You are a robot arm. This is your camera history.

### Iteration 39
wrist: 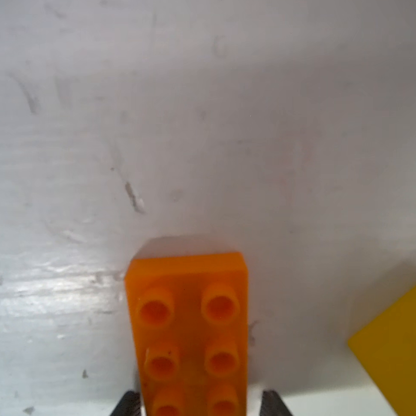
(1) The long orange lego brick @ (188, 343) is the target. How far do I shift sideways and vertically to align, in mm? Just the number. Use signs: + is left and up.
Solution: [3, 30]

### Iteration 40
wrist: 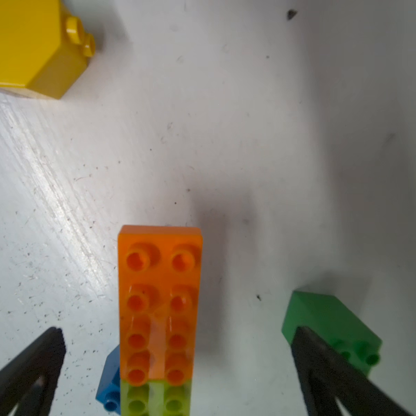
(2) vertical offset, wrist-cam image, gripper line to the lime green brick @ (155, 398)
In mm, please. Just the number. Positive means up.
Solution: -32

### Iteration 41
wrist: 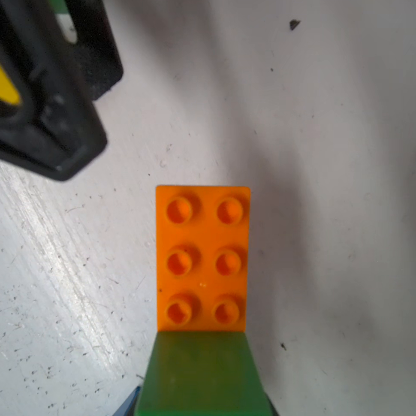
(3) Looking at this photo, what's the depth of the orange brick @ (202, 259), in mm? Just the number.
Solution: 92
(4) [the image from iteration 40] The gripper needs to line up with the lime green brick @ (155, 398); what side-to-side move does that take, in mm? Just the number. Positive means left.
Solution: 10
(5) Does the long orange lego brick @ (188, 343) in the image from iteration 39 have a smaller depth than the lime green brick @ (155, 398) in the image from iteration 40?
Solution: Yes
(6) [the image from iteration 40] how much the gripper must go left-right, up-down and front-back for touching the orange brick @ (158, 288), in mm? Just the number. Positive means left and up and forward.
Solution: [7, 20, 6]
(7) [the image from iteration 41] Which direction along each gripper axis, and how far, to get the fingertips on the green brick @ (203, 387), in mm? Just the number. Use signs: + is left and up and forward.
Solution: [-1, 26, -14]
